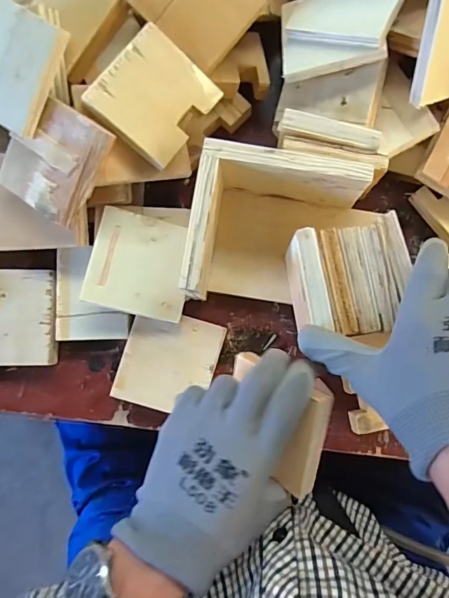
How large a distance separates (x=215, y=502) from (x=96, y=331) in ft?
0.709

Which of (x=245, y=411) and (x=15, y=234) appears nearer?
(x=245, y=411)

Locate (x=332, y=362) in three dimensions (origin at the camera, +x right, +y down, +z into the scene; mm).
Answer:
(79, 46, 316)

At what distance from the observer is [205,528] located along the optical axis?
0.939ft

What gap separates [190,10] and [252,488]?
393 millimetres

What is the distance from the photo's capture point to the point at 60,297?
0.437 meters

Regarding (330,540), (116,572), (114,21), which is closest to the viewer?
(116,572)

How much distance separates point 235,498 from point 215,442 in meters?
0.038

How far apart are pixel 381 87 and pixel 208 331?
0.277m

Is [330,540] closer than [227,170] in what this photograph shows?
Yes

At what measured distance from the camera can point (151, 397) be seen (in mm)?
423

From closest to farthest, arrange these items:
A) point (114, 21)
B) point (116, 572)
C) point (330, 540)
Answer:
point (116, 572)
point (330, 540)
point (114, 21)

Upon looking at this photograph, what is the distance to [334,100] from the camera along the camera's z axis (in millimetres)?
398

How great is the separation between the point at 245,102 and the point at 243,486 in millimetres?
354

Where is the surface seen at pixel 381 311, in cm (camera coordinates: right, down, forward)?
(12.2, 1.0, 33.8)

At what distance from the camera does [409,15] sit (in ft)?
1.247

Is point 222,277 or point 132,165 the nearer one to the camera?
point 132,165

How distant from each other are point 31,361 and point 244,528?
0.811ft

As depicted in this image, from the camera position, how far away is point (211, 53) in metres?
0.395

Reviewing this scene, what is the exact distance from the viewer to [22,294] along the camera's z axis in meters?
0.437

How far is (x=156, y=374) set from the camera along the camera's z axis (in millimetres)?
423

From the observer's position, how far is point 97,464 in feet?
1.768

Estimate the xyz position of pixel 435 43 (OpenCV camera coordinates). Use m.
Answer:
(0.171, -0.208, 0.346)
